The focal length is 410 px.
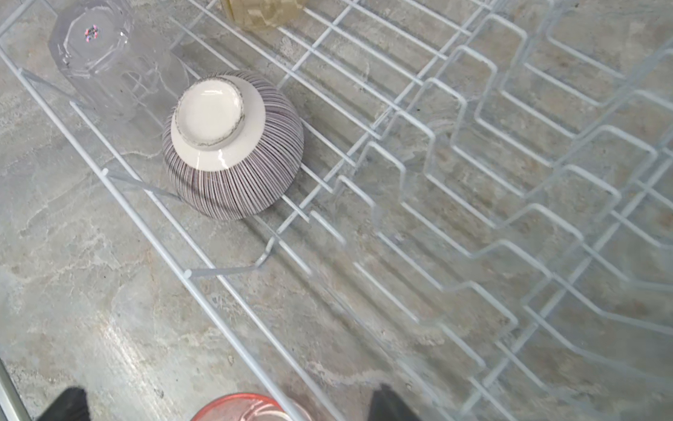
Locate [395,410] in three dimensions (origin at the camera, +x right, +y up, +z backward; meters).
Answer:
(0.010, -0.038, -0.093)

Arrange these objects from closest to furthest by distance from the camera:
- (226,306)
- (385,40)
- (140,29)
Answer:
(140,29), (226,306), (385,40)

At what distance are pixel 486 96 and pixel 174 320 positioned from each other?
288 mm

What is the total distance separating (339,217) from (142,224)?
6.18 inches

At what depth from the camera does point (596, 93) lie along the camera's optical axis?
13.50 inches

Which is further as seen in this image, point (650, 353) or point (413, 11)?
point (413, 11)

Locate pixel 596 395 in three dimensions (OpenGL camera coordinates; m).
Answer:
(0.143, -0.099, -0.295)

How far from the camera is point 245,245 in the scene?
320 millimetres

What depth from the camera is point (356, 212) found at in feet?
1.065

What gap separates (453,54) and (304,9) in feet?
0.436

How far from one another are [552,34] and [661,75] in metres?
0.069

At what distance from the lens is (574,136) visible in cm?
32.4

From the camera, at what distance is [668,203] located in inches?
12.57

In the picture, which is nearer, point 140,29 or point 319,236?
point 140,29

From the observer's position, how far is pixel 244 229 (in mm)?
323

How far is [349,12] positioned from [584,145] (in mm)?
200

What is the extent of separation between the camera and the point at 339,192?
329 mm

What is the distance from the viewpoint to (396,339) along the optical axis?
303 millimetres

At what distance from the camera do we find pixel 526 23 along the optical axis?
359 millimetres

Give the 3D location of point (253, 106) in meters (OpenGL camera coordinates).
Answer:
(-0.058, 0.066, -0.269)

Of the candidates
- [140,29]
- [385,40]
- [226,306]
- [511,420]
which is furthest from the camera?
[385,40]

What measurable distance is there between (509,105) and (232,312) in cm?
25.4

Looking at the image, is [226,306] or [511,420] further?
[226,306]
